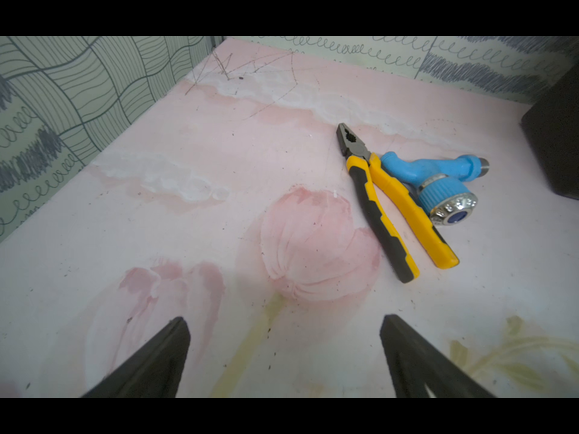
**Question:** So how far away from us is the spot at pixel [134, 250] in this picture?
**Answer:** 168 millimetres.

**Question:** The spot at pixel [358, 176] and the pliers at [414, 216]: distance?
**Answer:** 62 millimetres.

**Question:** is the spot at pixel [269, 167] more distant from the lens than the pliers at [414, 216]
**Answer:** Yes.

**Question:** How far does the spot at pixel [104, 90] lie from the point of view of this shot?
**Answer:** 243 millimetres.

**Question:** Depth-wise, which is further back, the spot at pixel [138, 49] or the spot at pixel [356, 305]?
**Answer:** The spot at pixel [138, 49].

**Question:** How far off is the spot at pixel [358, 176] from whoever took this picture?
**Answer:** 207 millimetres.

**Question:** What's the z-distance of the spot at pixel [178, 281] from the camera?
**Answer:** 158 millimetres.

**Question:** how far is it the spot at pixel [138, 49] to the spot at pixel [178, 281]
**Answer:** 297 millimetres.

